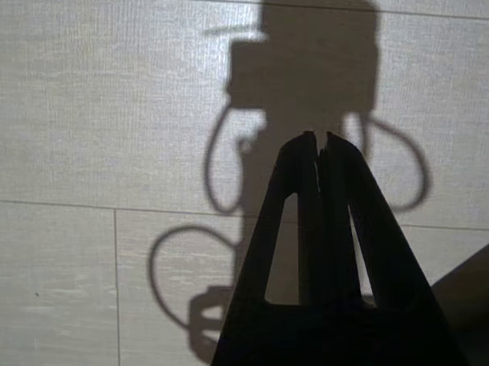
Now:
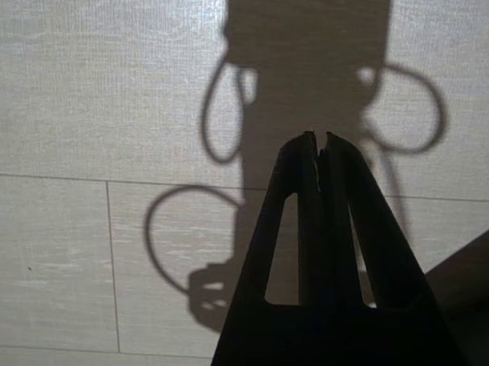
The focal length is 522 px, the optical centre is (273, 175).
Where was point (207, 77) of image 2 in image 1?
[210, 115]
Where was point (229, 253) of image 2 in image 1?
[229, 279]
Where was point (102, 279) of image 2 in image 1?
[106, 305]
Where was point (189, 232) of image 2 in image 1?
[191, 258]
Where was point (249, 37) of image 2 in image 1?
[249, 76]
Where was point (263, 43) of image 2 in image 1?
[261, 82]
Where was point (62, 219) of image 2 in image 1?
[71, 245]
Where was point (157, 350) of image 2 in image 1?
out of view
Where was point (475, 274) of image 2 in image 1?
[462, 300]
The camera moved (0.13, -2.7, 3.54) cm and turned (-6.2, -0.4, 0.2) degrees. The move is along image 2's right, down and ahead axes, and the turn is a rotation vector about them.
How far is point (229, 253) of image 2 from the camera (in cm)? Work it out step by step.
Match in image 1: (229, 279)
Lens distortion: small
Without the rotation = (229, 279) rotated by (6.2, 0.4, -0.2) degrees = (234, 221)
Disparity in y = 221 - 253 = -32 px
Pixels from centre = 221 - 175 = 46 px
Depth = (focal length * move down - pixels from centre * move ahead) / disparity = (522 * (-2.7) - 46 * 3.54) / (-32) = (-1409.4 - 162.84) / (-32) = -1572.24 / (-32) = 49.1 cm
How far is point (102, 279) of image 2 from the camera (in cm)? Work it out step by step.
Match in image 1: (106, 305)
Lens distortion: small
Without the rotation = (106, 305) rotated by (6.2, 0.4, -0.2) degrees = (114, 247)
Disparity in y = 247 - 279 = -32 px
Pixels from centre = 247 - 175 = 72 px
Depth = (focal length * move down - pixels from centre * move ahead) / disparity = (522 * (-2.7) - 72 * 3.54) / (-32) = (-1409.4 - 254.88) / (-32) = -1664.28 / (-32) = 52.0 cm
